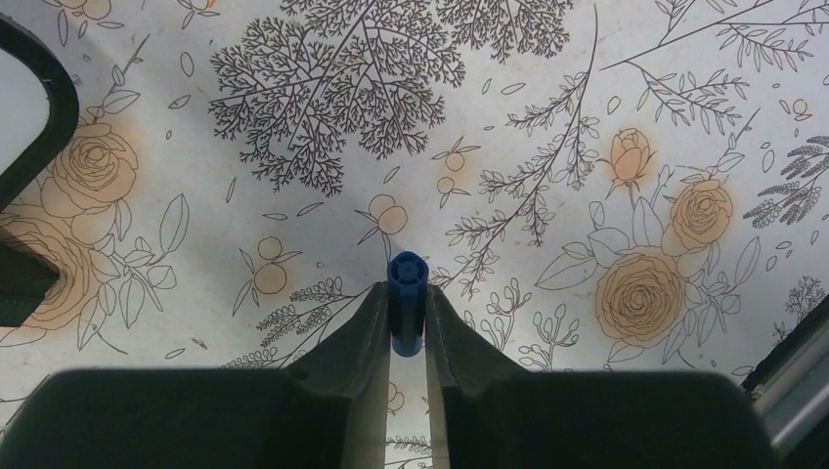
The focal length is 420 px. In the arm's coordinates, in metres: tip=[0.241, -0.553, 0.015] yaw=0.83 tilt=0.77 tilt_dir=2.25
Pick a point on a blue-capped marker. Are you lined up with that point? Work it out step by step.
Blue-capped marker: at (407, 273)
Going straight down, the gripper lands at: (410, 291)
Gap right in the picture ~ -0.004 m
Gap up in the picture ~ 0.011 m
Picture right, in the arm's axes = (cos(yaw), sin(yaw)) = (cos(0.83), sin(0.83)) = (0.675, 0.738)
Picture up, in the arm's axes = (-sin(yaw), cos(yaw)) = (-0.738, 0.675)
Move = gap right * picture right + gap up * picture up = -0.004 * (0.675, 0.738) + 0.011 * (-0.738, 0.675) = (-0.011, 0.004) m
Target = tip + move = (0.241, -0.553) + (-0.011, 0.004) = (0.230, -0.549) m
Length of the move = sqrt((-0.011)**2 + 0.004**2) = 0.012 m
Lined up (within 0.02 m)? 0.012 < 0.02, so yes
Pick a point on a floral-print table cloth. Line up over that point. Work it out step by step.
Floral-print table cloth: at (574, 146)
Going straight down, the gripper lands at: (410, 291)
Gap right in the picture ~ 0.061 m
Gap up in the picture ~ 0.052 m
Picture right, in the arm's axes = (cos(yaw), sin(yaw)) = (cos(0.83), sin(0.83)) = (0.675, 0.738)
Picture up, in the arm's axes = (-sin(yaw), cos(yaw)) = (-0.738, 0.675)
Move = gap right * picture right + gap up * picture up = 0.061 * (0.675, 0.738) + 0.052 * (-0.738, 0.675) = (0.003, 0.080) m
Target = tip + move = (0.241, -0.553) + (0.003, 0.080) = (0.244, -0.473) m
Length of the move = sqrt(0.003**2 + 0.080**2) = 0.080 m
Lined up before the move (within 0.02 m)? 0.080 >= 0.02, so no
